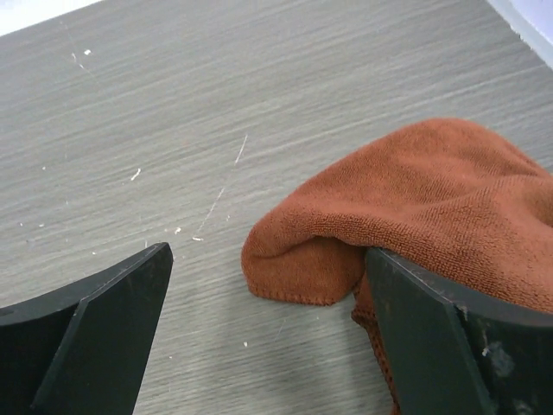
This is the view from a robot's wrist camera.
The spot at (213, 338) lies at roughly 21 cm from the camera.
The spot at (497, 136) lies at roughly 20 cm from the camera.
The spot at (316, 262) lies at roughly 19 cm from the camera.
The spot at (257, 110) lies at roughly 29 cm from the camera.
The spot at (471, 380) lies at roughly 7 cm from the camera.
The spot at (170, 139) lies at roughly 29 cm from the camera.
